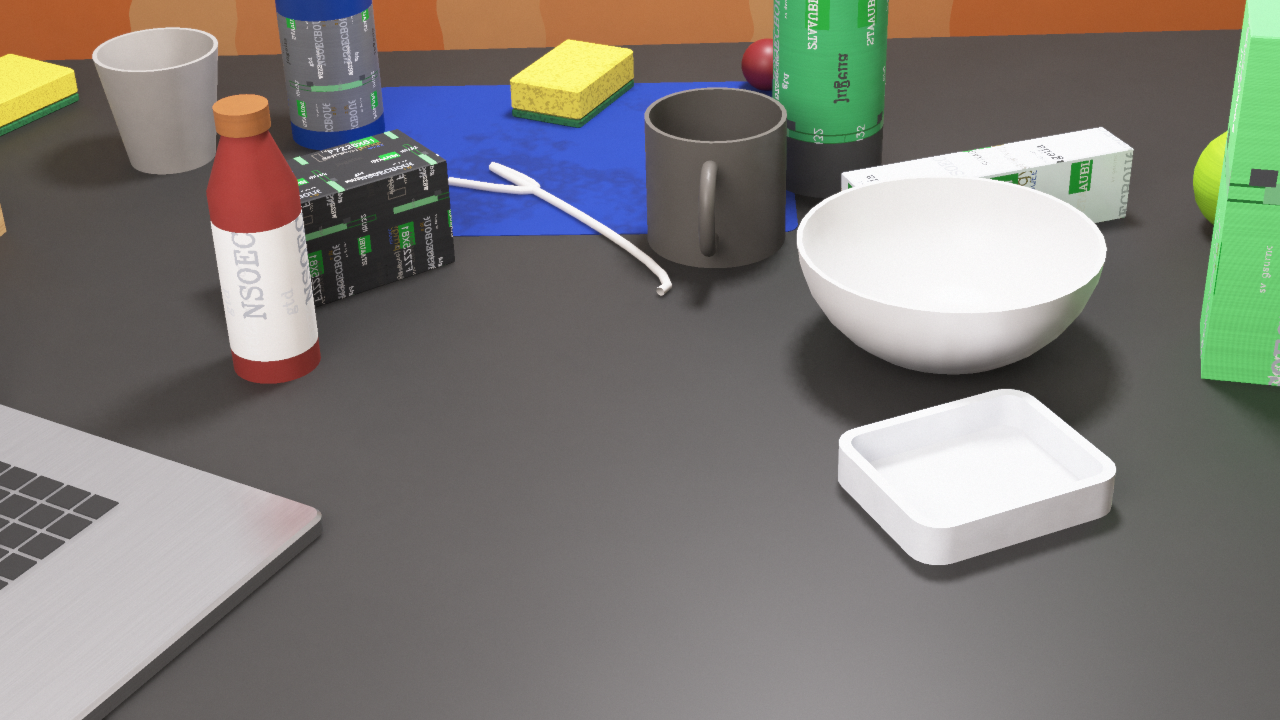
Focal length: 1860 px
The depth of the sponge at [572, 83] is 1377 millimetres.
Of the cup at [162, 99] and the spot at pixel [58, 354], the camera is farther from the cup at [162, 99].
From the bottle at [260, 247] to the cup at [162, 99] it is 313 millimetres.
